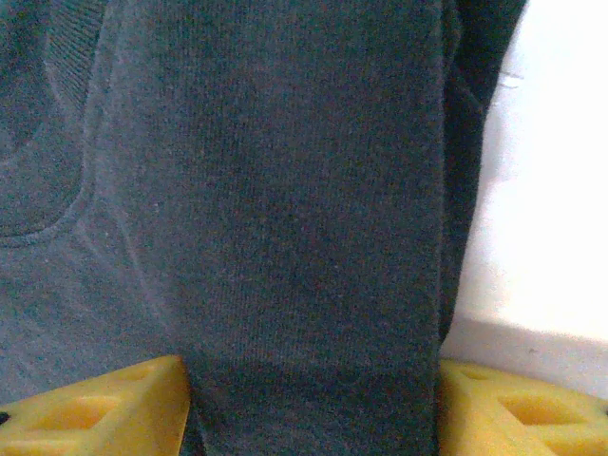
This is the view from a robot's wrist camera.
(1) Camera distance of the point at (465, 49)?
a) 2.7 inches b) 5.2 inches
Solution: a)
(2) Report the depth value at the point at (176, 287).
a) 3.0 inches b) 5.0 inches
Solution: a)
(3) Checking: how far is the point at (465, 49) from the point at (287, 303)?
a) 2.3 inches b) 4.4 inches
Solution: a)
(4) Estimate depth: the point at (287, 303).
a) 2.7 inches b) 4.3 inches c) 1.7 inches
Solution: a)
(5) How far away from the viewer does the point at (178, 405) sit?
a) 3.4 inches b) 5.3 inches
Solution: a)
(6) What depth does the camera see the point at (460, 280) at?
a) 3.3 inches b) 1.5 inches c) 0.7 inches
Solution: a)
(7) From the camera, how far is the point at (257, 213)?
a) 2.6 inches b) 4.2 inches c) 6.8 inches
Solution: a)
